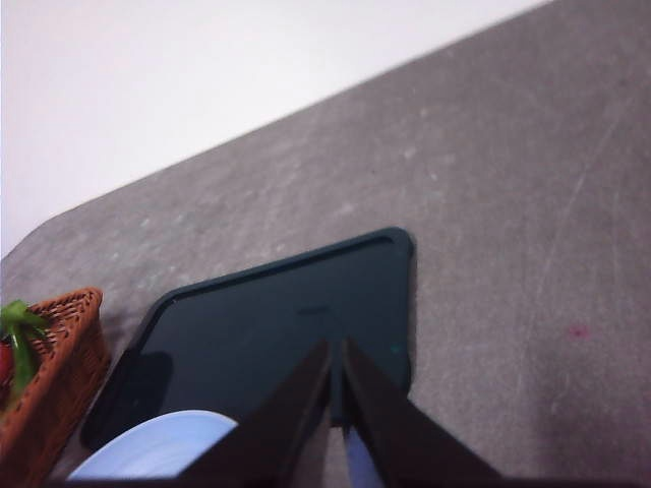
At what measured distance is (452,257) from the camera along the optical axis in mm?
322

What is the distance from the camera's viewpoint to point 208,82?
738 mm

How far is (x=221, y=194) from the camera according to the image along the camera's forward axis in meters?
0.621

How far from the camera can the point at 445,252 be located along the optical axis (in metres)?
0.329

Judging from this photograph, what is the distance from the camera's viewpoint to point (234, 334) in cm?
35.9

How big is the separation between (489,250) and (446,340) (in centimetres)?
7.5

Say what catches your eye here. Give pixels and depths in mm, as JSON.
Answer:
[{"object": "tray", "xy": [276, 325], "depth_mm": 344}]

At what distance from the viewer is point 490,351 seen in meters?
0.254

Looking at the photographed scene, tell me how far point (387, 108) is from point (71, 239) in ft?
1.882

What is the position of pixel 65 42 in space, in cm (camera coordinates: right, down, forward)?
(-42.4, -31.7, 72.7)

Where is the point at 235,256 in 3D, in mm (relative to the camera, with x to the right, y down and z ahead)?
(-100, 14, 465)

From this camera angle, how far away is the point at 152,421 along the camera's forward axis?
29.2cm

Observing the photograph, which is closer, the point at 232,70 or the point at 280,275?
the point at 280,275

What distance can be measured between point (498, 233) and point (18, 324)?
1.425 feet

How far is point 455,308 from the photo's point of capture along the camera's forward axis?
287 mm

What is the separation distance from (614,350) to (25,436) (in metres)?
0.374

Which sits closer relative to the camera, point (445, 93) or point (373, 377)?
point (373, 377)

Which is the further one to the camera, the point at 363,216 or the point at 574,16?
the point at 574,16
